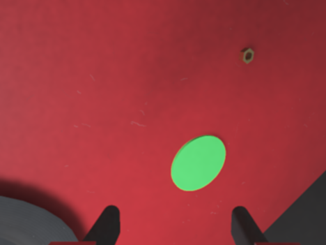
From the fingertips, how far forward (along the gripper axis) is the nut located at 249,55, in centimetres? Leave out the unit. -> 16.2
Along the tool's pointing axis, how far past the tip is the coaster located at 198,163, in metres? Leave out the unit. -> 0.180
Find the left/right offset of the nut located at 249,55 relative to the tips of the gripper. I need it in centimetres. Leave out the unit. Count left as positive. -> -9.3
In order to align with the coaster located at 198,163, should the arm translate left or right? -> right
